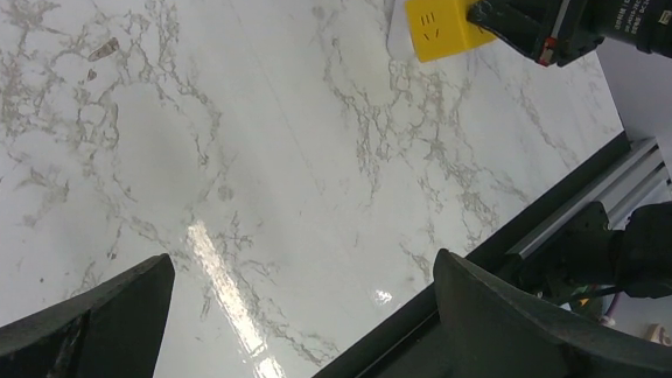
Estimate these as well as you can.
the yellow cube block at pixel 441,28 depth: 40.2 centimetres
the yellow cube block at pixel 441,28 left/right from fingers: 12.1 centimetres right
